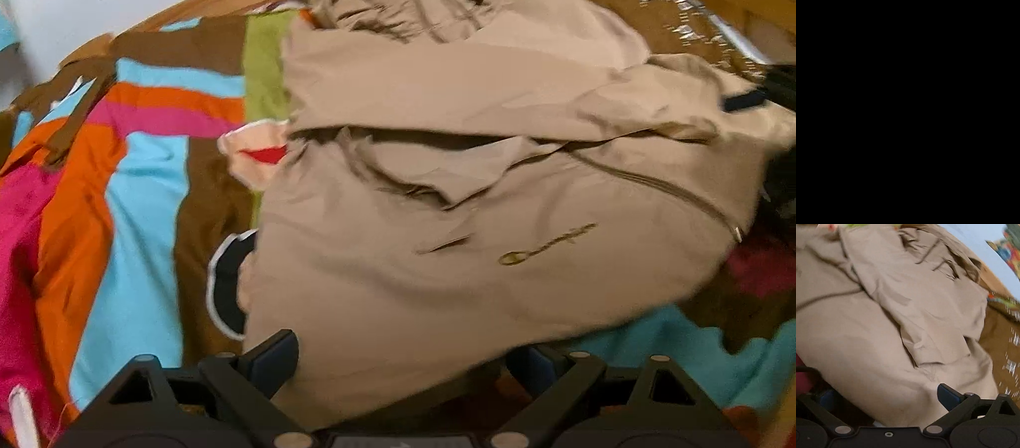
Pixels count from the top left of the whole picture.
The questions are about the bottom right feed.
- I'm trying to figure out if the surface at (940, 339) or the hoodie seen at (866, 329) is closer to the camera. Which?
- The hoodie seen at (866, 329).
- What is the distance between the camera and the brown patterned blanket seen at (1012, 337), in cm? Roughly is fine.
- 35 cm.
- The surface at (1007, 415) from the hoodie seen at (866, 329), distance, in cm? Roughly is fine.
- 16 cm.
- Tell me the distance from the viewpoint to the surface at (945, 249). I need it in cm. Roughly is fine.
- 45 cm.
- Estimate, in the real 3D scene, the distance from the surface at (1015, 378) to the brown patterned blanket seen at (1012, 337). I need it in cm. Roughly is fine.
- 13 cm.
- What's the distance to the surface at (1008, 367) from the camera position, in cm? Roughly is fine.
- 28 cm.
